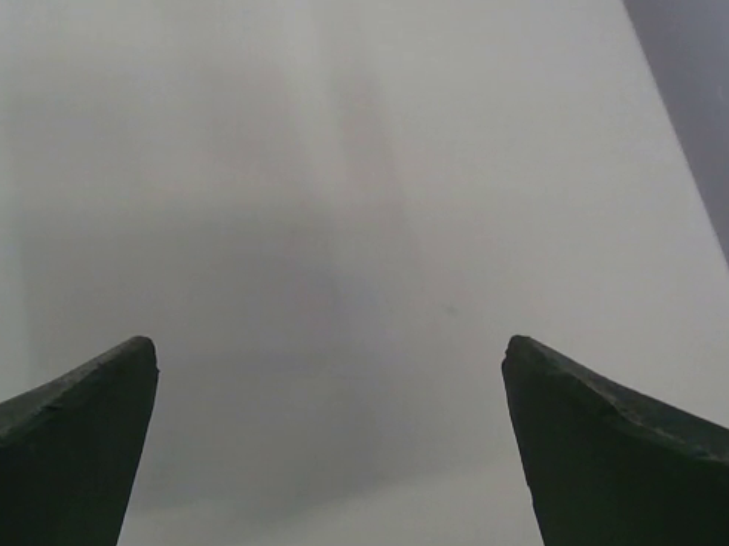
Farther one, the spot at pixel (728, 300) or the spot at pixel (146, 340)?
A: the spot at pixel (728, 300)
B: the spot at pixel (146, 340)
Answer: A: the spot at pixel (728, 300)
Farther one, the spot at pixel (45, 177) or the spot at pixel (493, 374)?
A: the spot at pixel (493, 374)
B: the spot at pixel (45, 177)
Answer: A: the spot at pixel (493, 374)
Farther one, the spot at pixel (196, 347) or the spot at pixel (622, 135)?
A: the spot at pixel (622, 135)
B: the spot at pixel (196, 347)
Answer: A: the spot at pixel (622, 135)
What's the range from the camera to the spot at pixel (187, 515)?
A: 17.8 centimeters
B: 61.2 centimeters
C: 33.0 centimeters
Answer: A: 17.8 centimeters
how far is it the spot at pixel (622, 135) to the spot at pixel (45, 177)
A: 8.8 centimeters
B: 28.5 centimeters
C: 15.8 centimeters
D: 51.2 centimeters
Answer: B: 28.5 centimeters
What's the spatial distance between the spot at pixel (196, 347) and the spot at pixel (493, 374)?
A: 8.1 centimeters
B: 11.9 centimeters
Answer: B: 11.9 centimeters
